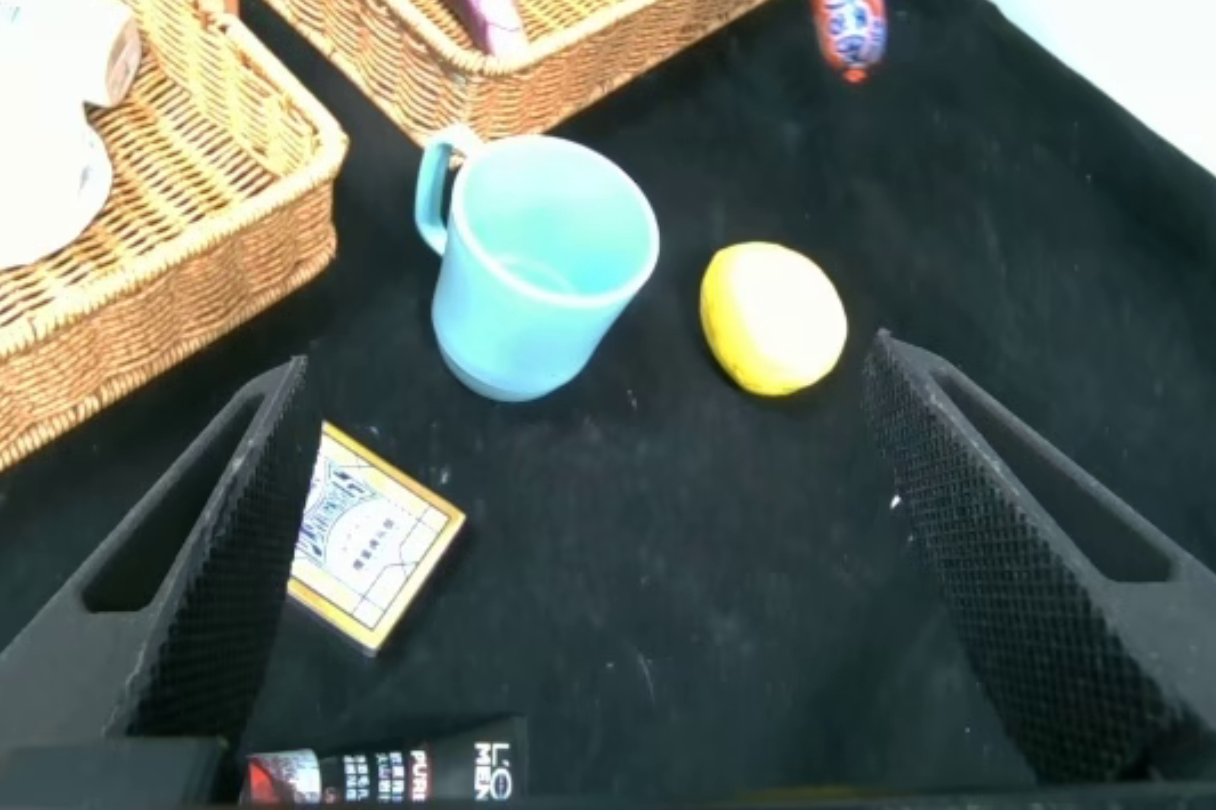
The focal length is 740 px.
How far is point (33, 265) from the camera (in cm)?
30.4
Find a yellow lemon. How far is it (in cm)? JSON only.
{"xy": [769, 320], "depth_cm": 34.5}
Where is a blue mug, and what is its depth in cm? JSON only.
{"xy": [534, 261], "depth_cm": 33.8}
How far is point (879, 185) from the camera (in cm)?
47.9
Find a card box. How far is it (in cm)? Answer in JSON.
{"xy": [363, 555], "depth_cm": 27.4}
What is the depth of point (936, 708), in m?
0.318
